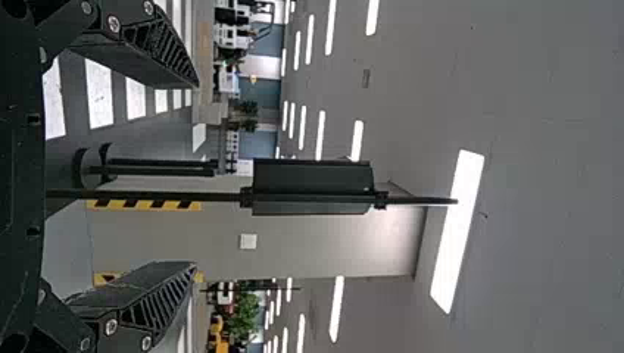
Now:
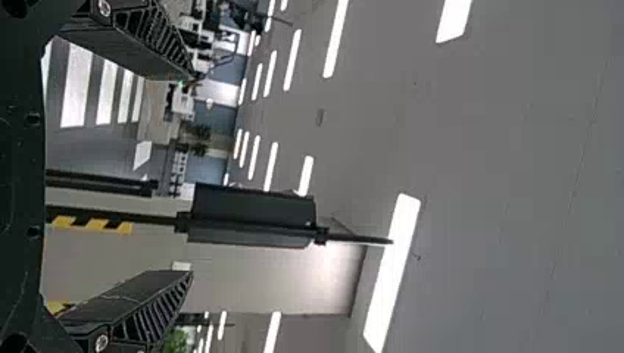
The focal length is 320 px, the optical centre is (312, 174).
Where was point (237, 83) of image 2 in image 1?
[278, 54]
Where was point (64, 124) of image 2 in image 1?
[129, 116]
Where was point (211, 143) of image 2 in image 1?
[259, 118]
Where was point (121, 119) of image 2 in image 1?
[176, 106]
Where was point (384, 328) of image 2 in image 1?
[452, 288]
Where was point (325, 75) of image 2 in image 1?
[368, 33]
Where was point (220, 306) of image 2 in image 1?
[285, 273]
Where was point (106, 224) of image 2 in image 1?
[179, 204]
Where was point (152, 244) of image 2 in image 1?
[220, 220]
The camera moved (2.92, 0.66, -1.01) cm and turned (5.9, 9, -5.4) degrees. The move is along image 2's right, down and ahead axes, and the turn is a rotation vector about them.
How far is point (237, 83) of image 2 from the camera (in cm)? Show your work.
Match in image 1: (278, 54)
Lens distortion: small
Corrected for the turn = (278, 54) rotated by (-5.9, -9, 5.4) degrees = (238, 83)
Parallax in x = 238 − 237 = 1 px, too small to triangulate
Depth by eye ≈ 1003.5 cm
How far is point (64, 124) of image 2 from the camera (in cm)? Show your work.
Match in image 1: (129, 116)
Lens distortion: small
Corrected for the turn = (129, 116) rotated by (-5.9, -9, 5.4) degrees = (65, 124)
Parallax in x = 65 − 64 = 1 px, too small to triangulate
Depth by eye ≈ 263.3 cm
